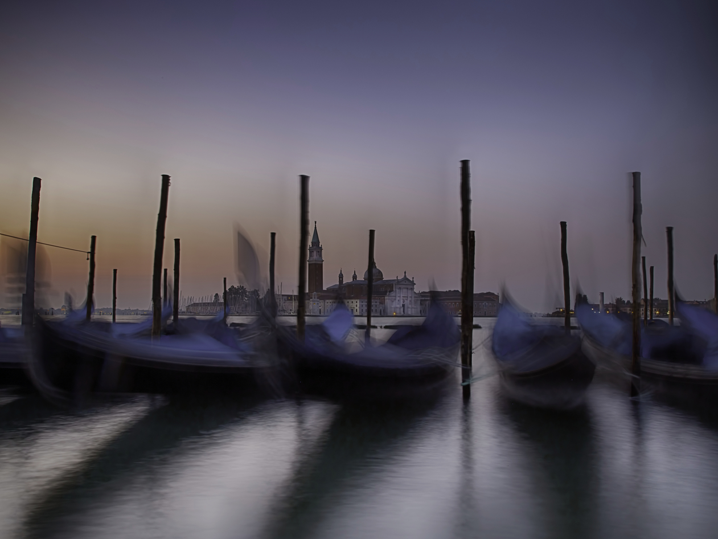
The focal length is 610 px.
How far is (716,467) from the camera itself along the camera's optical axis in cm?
519

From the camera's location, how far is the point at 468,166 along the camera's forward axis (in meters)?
8.13

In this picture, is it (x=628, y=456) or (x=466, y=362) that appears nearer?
(x=628, y=456)

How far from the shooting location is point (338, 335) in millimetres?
13177

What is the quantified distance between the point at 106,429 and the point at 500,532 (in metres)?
4.48

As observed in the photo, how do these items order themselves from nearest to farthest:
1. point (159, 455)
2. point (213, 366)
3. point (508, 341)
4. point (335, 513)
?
point (335, 513)
point (159, 455)
point (213, 366)
point (508, 341)

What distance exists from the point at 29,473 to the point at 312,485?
7.39 ft

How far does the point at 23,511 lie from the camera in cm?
386

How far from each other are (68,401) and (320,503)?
519 centimetres

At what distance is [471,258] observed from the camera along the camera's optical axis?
9.84 m

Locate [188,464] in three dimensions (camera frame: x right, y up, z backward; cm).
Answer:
(-143, -164, -510)

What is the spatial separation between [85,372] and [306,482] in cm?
429

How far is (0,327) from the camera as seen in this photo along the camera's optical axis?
12.7m

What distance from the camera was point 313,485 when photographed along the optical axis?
15.0 ft

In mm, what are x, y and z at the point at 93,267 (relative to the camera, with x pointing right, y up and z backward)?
(-7171, 51, -16417)

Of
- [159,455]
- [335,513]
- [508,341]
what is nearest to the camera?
[335,513]

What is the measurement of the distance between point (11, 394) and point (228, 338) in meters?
3.29

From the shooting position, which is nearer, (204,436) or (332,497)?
(332,497)

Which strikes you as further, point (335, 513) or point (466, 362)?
point (466, 362)

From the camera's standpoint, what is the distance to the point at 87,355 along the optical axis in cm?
745

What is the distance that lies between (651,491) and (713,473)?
924 millimetres

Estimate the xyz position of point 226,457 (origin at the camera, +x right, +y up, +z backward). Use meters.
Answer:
(-1.18, -1.68, -5.40)

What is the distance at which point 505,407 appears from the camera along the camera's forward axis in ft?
28.2
